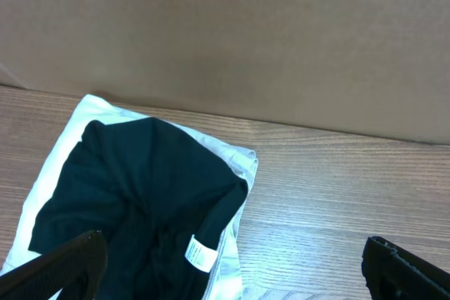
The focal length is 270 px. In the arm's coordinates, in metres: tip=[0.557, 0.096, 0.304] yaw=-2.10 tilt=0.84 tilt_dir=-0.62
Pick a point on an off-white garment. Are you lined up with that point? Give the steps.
Off-white garment: pixel (93, 109)
Spot straight below the gripper: (213, 253)
Offset right in the picture ≈ -0.174 m
Offset up in the picture ≈ 0.186 m
Picture right, in the arm's axes = (cos(yaw), sin(yaw)) = (cos(-2.10), sin(-2.10)) = (-0.505, -0.863)
Picture up, in the arm's axes = (-sin(yaw), cos(yaw)) = (0.863, -0.505)
Move = offset right · picture right + offset up · picture up = -0.174 · (-0.505, -0.863) + 0.186 · (0.863, -0.505) = (0.248, 0.056) m
New position = tip + move = (0.557, 0.096) + (0.248, 0.056) = (0.805, 0.152) m
Distance to move = √(0.248² + 0.056²) = 0.254 m
Lined up (within 0.02 m)? 0.254 ≥ 0.02, so no
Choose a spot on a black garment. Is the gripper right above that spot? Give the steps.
Black garment: pixel (148, 190)
Spot straight below the gripper: (213, 253)
Offset right in the picture ≈ -0.076 m
Offset up in the picture ≈ 0.066 m
Picture right, in the arm's axes = (cos(yaw), sin(yaw)) = (cos(-2.10), sin(-2.10)) = (-0.505, -0.863)
Picture up, in the arm's axes = (-sin(yaw), cos(yaw)) = (0.863, -0.505)
Move = offset right · picture right + offset up · picture up = -0.076 · (-0.505, -0.863) + 0.066 · (0.863, -0.505) = (0.095, 0.032) m
New position = tip + move = (0.557, 0.096) + (0.095, 0.032) = (0.652, 0.128) m
Distance to move = √(0.095² + 0.032²) = 0.100 m
Lined up (within 0.02 m)? 0.100 ≥ 0.02, so no
